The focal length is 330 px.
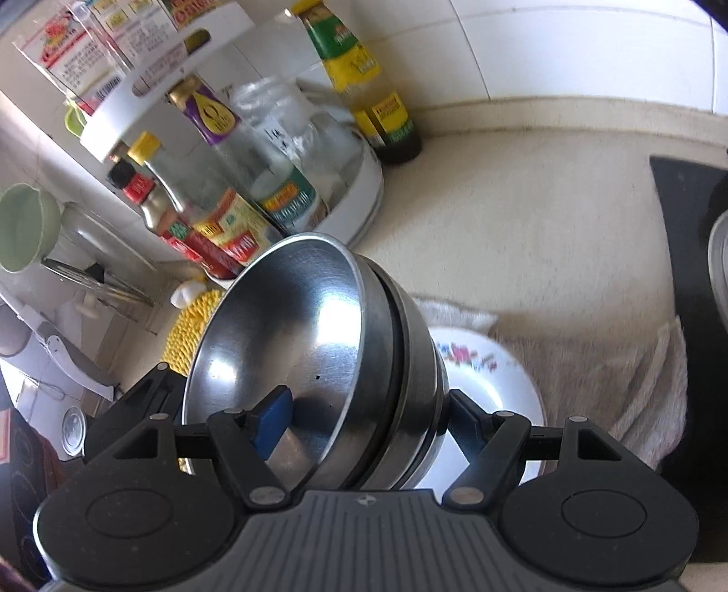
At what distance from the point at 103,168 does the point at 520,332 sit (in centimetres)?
58.1

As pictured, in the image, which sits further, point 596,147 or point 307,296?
point 596,147

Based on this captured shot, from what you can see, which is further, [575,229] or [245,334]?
[575,229]

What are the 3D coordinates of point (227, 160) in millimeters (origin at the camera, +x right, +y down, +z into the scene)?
(-137, -157, 299)

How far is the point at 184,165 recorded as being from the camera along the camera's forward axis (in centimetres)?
28.1

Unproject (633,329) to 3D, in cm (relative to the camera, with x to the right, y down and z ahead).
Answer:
(22.0, 1.1, 21.2)

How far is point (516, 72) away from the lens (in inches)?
12.18

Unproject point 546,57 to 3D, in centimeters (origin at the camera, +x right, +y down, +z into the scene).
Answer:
(21.7, -30.7, 27.0)

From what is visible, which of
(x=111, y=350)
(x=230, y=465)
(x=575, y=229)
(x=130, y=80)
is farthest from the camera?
(x=111, y=350)

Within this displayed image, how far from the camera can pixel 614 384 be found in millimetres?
197

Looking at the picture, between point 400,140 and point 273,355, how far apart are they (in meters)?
0.367

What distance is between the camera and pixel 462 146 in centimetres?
40.6

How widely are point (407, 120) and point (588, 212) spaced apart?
0.852 feet

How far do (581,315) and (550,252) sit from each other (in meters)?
0.072

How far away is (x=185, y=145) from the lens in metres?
0.289

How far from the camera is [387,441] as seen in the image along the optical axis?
9.1 cm

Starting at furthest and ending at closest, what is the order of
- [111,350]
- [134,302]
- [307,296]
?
[111,350]
[134,302]
[307,296]

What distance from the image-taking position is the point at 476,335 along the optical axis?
0.241 meters

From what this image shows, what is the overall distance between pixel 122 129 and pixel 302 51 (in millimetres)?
296

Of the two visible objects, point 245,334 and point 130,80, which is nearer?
point 245,334

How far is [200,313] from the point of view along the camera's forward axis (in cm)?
48.4

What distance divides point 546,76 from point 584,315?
0.988ft

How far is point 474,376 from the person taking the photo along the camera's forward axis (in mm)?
237
